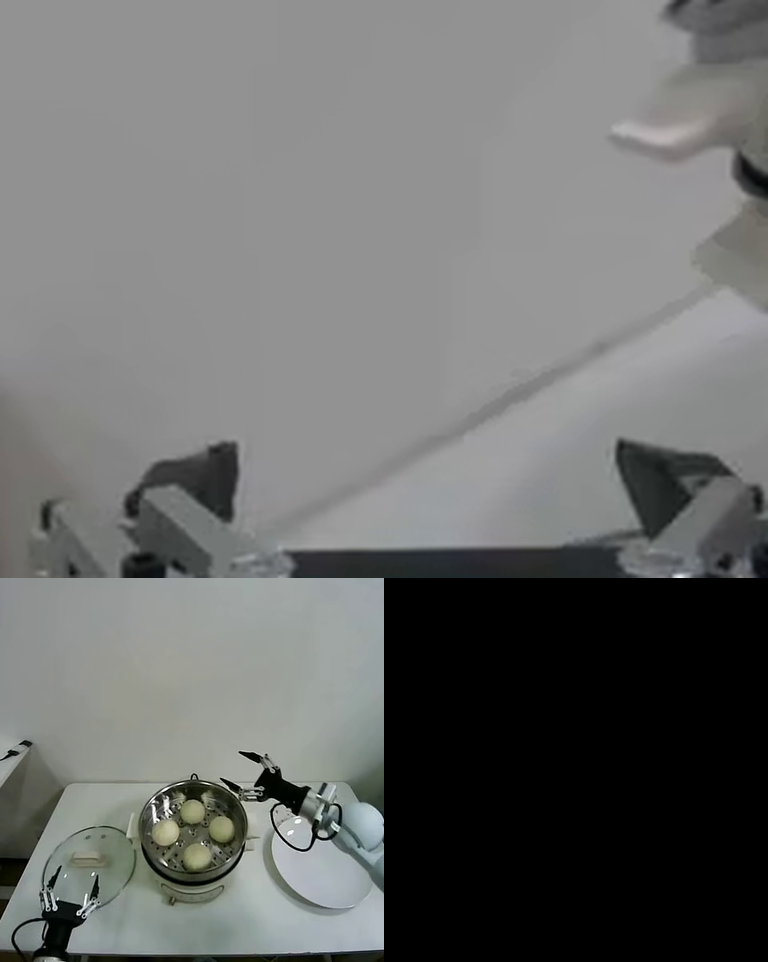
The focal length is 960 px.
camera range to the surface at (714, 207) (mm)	684
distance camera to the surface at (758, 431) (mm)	496
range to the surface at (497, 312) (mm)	701
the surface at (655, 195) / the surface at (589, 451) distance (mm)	207
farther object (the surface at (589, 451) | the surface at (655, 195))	surface at (655, 195)
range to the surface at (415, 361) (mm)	709
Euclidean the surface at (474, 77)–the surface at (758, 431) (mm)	306
